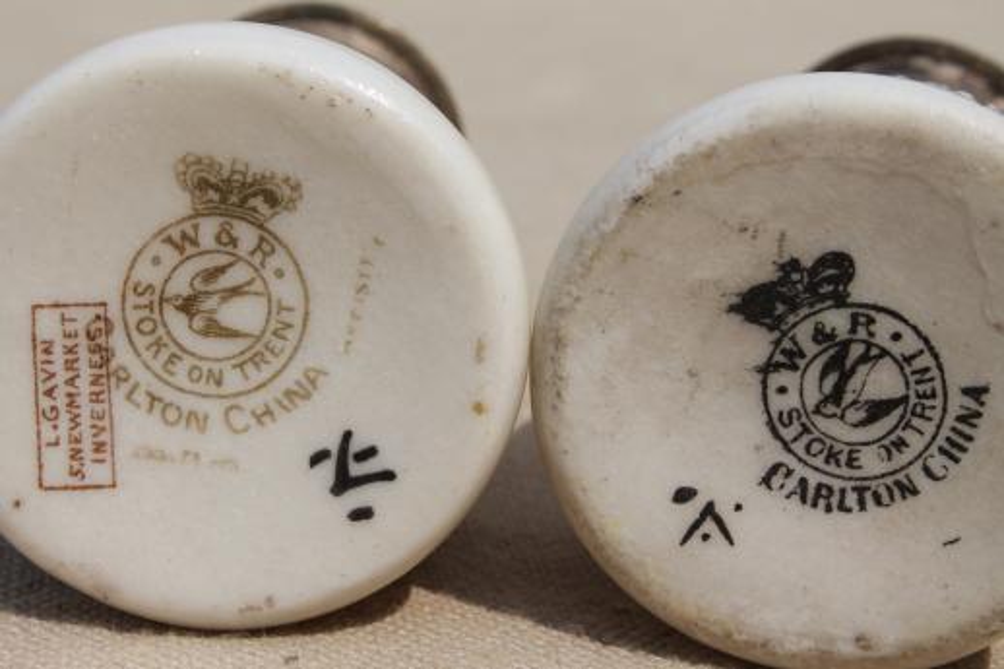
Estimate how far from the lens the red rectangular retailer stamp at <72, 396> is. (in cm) 18.2 cm
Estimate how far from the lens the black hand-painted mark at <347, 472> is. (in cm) 18.1 cm
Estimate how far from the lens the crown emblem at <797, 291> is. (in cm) 17.7 cm
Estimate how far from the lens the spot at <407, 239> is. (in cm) 17.8 cm
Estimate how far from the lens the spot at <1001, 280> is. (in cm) 17.4 cm
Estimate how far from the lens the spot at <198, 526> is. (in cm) 18.3 cm
